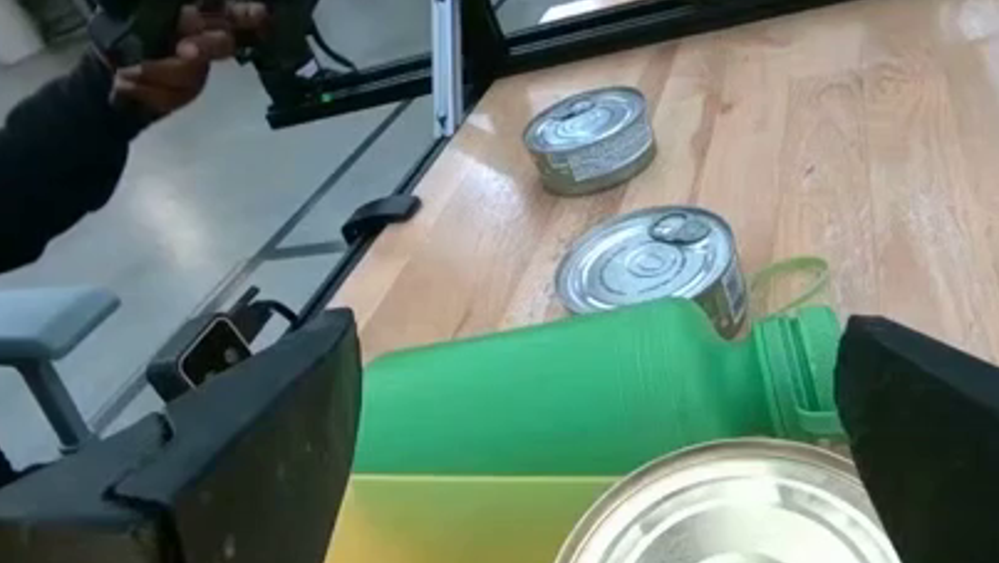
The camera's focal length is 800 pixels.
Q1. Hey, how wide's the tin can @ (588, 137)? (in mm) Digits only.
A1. 78

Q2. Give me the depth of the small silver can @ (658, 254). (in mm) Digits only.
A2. 374

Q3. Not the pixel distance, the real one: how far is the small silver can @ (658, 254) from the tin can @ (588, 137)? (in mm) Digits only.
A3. 145

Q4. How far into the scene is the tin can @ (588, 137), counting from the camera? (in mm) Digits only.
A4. 501

